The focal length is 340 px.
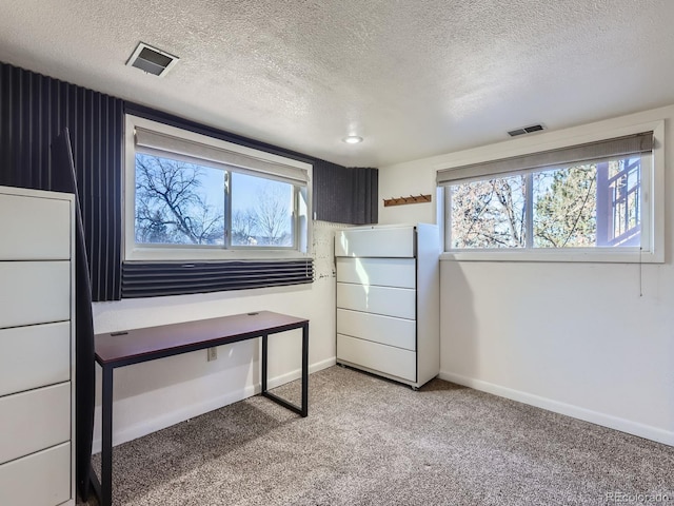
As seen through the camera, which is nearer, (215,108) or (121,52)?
(121,52)

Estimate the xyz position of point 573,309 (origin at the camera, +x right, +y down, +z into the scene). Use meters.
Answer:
(1.80, 0.43, 2.57)

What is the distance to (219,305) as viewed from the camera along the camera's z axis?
2.68 m

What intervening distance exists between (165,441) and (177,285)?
1013 millimetres

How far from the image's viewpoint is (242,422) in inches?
96.1

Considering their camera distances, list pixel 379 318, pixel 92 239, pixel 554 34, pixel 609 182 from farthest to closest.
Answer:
pixel 379 318 > pixel 609 182 > pixel 92 239 > pixel 554 34

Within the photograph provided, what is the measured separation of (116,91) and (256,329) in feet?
5.57

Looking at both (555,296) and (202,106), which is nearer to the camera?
(202,106)

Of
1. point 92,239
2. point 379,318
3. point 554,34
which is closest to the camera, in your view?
point 554,34

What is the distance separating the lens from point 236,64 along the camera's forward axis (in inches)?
68.9

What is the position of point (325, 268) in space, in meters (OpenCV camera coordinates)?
(-0.12, 0.16, 3.58)

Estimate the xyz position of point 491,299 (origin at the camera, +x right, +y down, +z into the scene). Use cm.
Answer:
(136, 41, 299)

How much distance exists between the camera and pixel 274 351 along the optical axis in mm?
3072

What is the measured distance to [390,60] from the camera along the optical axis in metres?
1.70

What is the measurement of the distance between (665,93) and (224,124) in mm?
2883

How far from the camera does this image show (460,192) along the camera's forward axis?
3359mm

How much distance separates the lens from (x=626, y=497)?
1714 millimetres

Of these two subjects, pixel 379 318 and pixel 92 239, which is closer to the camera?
pixel 92 239

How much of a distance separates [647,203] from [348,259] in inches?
94.2

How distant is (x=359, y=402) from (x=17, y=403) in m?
2.13

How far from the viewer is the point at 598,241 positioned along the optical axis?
8.44ft

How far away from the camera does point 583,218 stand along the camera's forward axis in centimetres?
265

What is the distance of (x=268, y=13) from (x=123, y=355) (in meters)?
1.69
